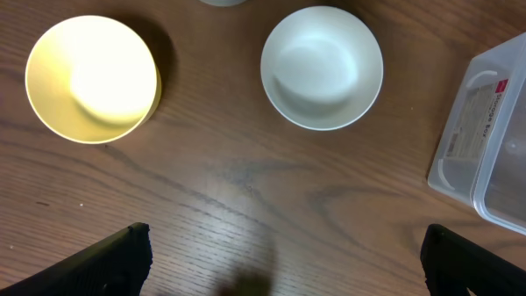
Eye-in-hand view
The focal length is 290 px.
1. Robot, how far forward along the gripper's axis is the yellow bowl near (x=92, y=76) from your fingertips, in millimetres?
231 millimetres more.
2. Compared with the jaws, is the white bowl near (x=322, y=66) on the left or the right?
Right, as far as I can tell.
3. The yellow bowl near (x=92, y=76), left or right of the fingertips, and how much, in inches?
For the yellow bowl near (x=92, y=76): 8.0 inches left.
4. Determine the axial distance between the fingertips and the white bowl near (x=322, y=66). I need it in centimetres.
The white bowl near (x=322, y=66) is 25.1 centimetres ahead.
